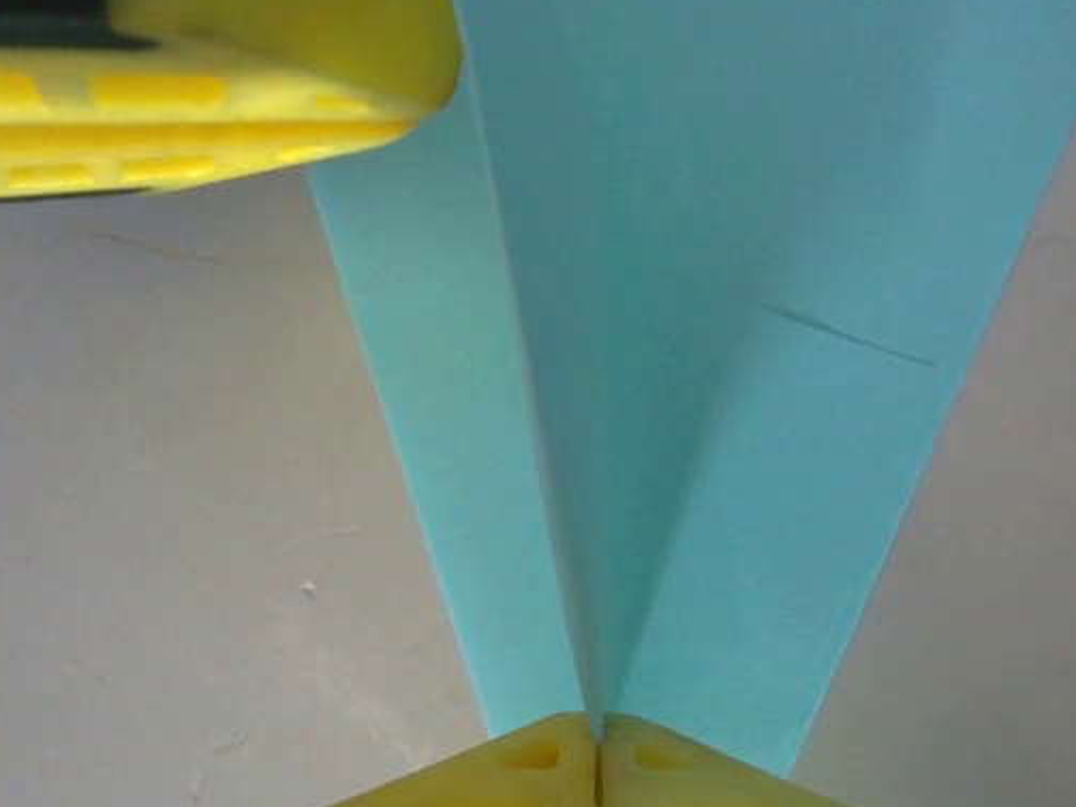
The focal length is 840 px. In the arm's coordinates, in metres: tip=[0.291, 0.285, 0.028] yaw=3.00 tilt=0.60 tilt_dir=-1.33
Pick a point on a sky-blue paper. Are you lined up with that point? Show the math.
Sky-blue paper: pixel (672, 283)
Spot straight below the gripper: (627, 724)
Offset right in the image ≈ 0.007 m
Offset up in the image ≈ 0.058 m
Image right, in the arm's axes = (cos(yaw), sin(yaw)) = (cos(3.00), sin(3.00)) = (-0.990, 0.141)
Image up, in the arm's axes = (-sin(yaw), cos(yaw)) = (-0.141, -0.990)
Move = offset right × image right + offset up × image up = 0.007 × (-0.990, 0.141) + 0.058 × (-0.141, -0.990) = (-0.015, -0.056) m
Goal = tip + move = (0.291, 0.285) + (-0.015, -0.056) = (0.276, 0.229) m
Distance to move = √((-0.015)² + (-0.056)²) = 0.058 m
Lined up (within 0.02 m)? 0.058 ≥ 0.02, so no
